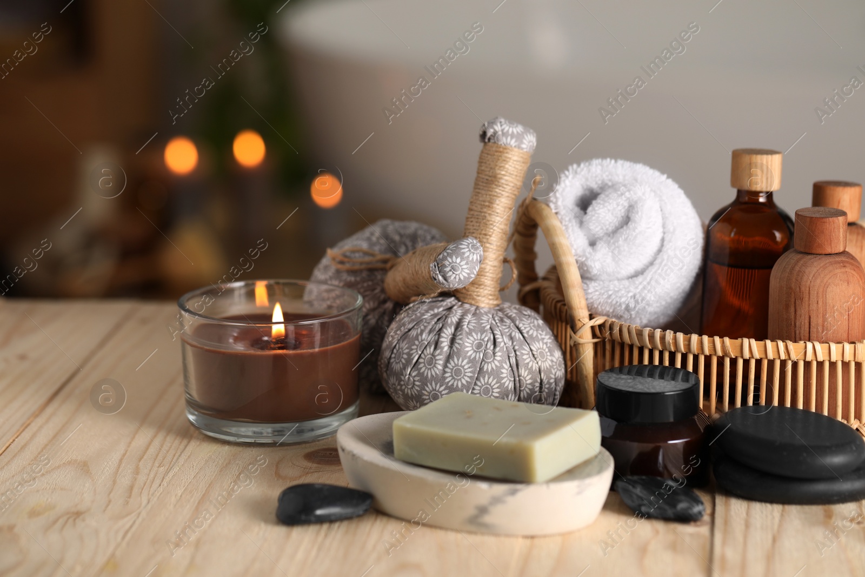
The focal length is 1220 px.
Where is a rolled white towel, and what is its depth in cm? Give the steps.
Location: (629, 239)
Opposite edges: (589, 160), (670, 321)
Span in the image = sqrt((670 - 589)^2 + (321 - 160)^2) = 180 px
Actual span: about 10.1 cm
Depth = focal length * actual span / span in the image = 1220 * 10.1 / 180 = 68.5 cm
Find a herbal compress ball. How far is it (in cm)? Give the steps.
Location: (478, 308)
Opposite edges: (462, 389), (514, 124)
Span in the image = sqrt((514 - 462)^2 + (389 - 124)^2) = 270 px
Actual span: about 14.9 cm
Depth = focal length * actual span / span in the image = 1220 * 14.9 / 270 = 67.3 cm
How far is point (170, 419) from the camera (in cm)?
71.2
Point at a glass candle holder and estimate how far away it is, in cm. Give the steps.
Location: (271, 360)
Opposite edges: (184, 363), (359, 355)
Span in the image = sqrt((359 - 184)^2 + (363 - 355)^2) = 175 px
Actual span: about 9.5 cm
Depth = focal length * actual span / span in the image = 1220 * 9.5 / 175 = 66.2 cm
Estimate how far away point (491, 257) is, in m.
0.693
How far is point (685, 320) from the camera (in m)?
0.706
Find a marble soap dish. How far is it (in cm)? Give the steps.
Location: (469, 487)
Opposite edges: (344, 466), (599, 513)
Span in the image = sqrt((599 - 344)^2 + (513 - 466)^2) = 259 px
Actual span: about 12.1 cm
Depth = focal length * actual span / span in the image = 1220 * 12.1 / 259 = 57.0 cm
